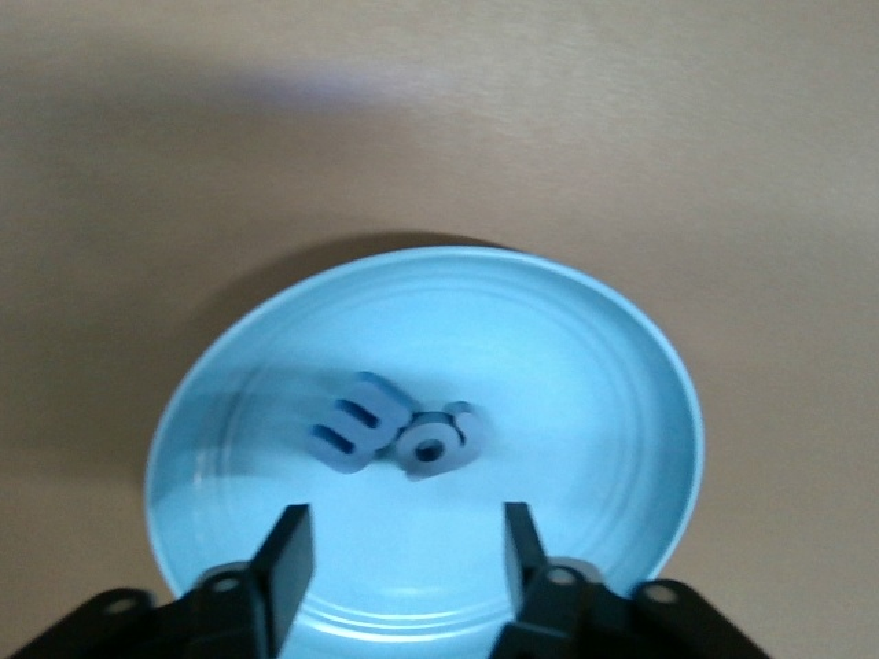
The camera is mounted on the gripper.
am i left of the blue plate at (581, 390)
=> Yes.
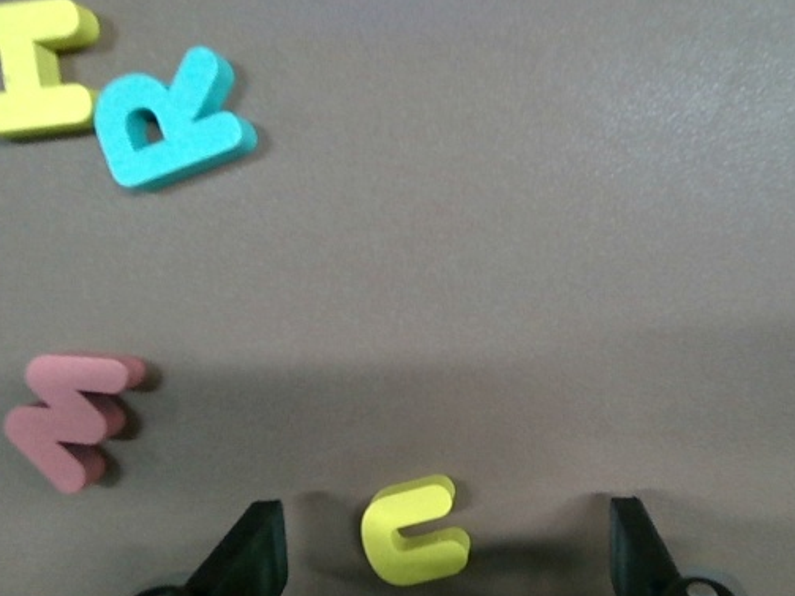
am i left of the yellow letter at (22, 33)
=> No.
